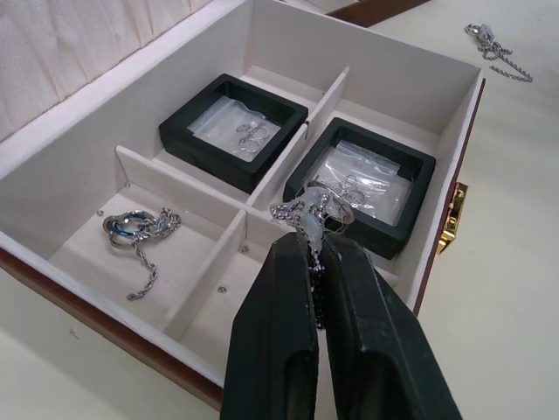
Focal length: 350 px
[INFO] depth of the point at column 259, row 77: 26 centimeters
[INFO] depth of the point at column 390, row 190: 20 centimeters
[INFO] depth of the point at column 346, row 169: 21 centimeters
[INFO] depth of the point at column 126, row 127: 18 centimeters
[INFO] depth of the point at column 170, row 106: 21 centimeters
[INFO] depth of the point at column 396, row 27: 34 centimeters
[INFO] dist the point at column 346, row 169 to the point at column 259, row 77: 11 centimeters
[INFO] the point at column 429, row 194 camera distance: 17 centimeters
